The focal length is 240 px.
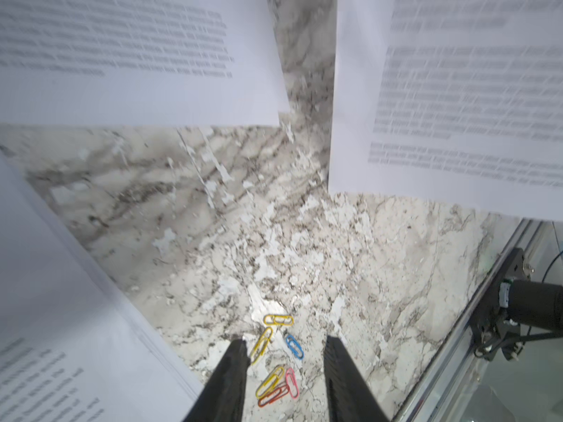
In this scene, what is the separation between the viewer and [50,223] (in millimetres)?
132

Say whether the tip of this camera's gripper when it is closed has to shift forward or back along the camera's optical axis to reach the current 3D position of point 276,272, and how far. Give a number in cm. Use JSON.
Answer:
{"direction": "forward", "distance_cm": 10.2}

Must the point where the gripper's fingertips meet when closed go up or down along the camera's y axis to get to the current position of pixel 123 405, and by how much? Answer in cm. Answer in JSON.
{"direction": "down", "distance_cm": 5.8}

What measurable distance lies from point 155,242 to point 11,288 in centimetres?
6.9

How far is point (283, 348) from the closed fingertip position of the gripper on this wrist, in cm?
11.4

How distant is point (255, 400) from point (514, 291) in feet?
1.307

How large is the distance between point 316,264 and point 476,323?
277 mm

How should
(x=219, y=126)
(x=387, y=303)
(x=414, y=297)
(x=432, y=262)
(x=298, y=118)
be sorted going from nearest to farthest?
(x=219, y=126), (x=298, y=118), (x=387, y=303), (x=414, y=297), (x=432, y=262)

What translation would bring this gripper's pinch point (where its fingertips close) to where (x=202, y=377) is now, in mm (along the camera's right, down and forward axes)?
(-55, 57, 69)

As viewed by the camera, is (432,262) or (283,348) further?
(432,262)

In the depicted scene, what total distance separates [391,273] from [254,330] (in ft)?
0.545

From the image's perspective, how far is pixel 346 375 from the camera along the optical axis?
7.2 cm

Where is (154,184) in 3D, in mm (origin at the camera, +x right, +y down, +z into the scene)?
(-85, -17, 158)

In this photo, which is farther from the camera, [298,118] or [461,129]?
[298,118]

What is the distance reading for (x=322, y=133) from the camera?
0.755 ft

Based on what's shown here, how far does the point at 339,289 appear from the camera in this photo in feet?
0.744

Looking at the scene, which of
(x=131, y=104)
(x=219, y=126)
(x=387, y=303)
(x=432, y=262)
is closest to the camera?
(x=131, y=104)

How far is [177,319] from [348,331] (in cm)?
15.8

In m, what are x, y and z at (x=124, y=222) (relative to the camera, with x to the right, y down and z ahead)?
(-0.099, 0.007, 0.148)

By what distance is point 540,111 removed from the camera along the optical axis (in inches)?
5.40

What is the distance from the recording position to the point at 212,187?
6.92 inches

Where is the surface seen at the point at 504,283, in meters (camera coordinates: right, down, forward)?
(0.339, 0.104, 0.359)

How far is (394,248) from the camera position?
0.886ft

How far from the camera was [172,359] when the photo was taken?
155mm

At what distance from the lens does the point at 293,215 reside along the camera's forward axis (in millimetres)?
209

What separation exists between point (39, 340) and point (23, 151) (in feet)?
0.316

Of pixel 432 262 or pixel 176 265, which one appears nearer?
pixel 176 265
